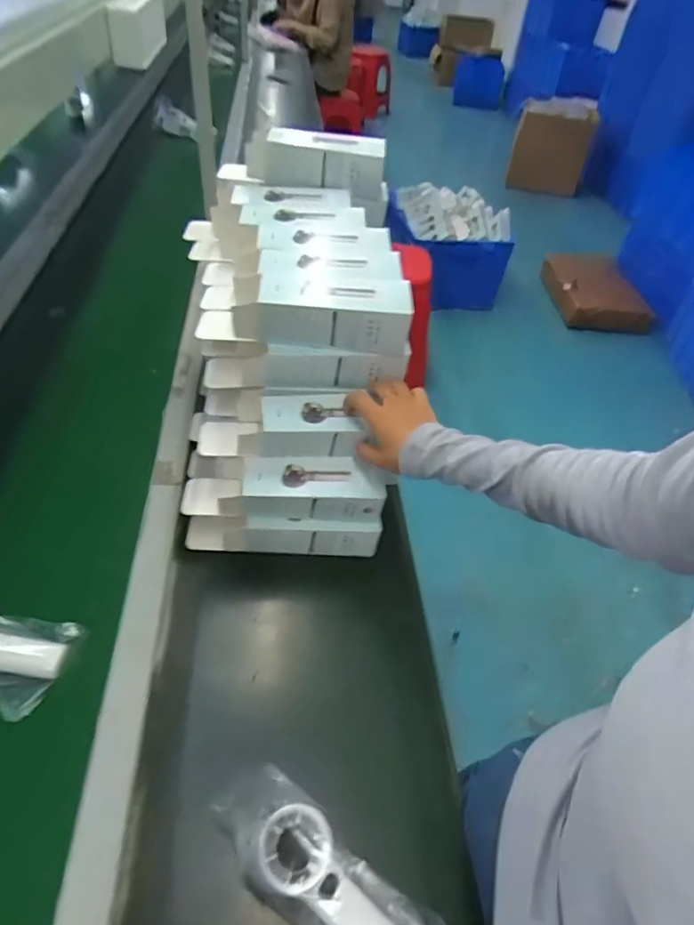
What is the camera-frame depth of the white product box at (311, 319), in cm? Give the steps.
Opposite edges: (232, 305), (411, 318)
Physical span across the view ~ 19.6 cm
Apparent span = sqrt((411 - 232)**2 + (318 - 305)**2) = 179 px
Focal length ~ 540 px
Distance from the camera = focal length * physical span / apparent span = 540 * 19.6 / 179 = 59.1 cm
